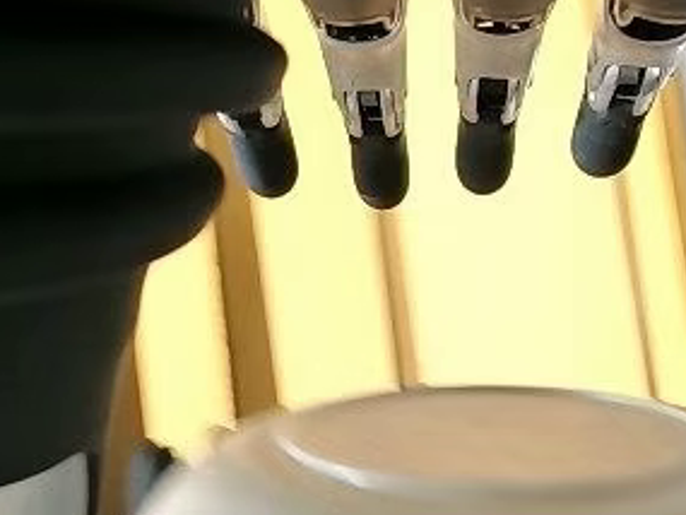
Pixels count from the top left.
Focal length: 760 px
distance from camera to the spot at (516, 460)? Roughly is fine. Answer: 135 millimetres.
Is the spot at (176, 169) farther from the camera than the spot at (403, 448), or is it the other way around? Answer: The spot at (403, 448).
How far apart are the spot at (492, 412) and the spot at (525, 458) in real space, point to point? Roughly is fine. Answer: 27 millimetres.
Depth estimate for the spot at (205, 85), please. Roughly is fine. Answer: 66 millimetres.
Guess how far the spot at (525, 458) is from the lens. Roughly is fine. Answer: 136 millimetres.
